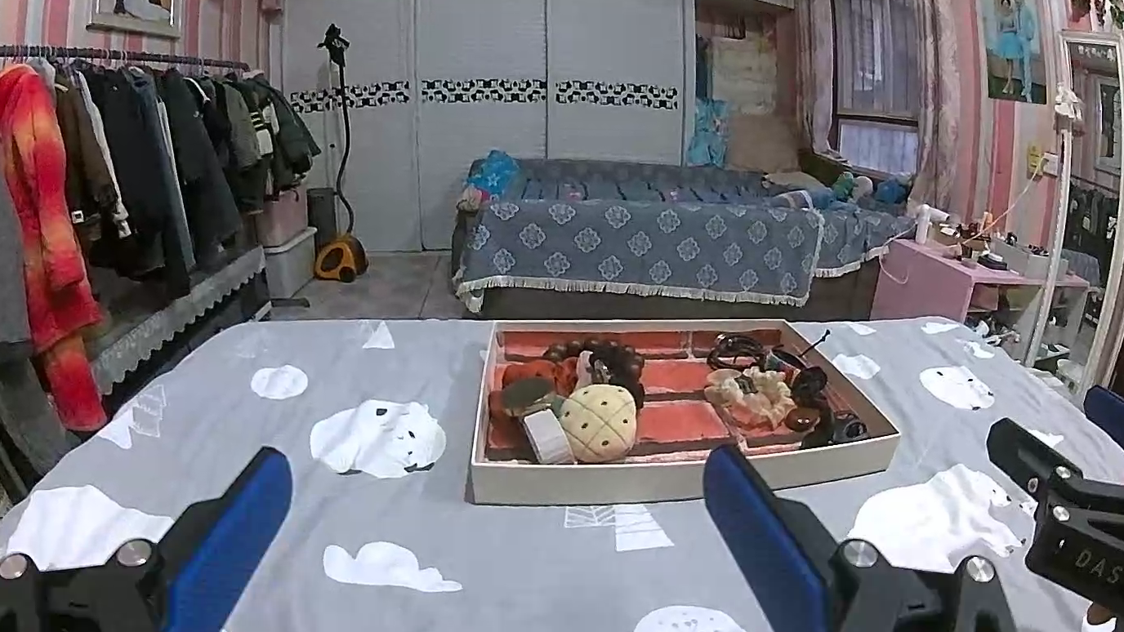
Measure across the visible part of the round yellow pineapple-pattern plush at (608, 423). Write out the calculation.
True size ≈ 5.3 cm
Edge pixels: (561, 423), (636, 423)
Apparent size = 636 - 561 = 75 px
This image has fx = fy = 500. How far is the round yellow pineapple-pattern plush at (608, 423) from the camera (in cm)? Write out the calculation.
Distance = focal length * true size / apparent size = 500 * 5.3 / 75 = 35.3 cm
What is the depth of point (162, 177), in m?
1.373
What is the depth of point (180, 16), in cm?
195.0
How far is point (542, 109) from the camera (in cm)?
337.5
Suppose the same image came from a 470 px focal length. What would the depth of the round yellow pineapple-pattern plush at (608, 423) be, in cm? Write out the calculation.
Distance = focal length * true size / apparent size = 470 * 5.3 / 75 = 33.2 cm
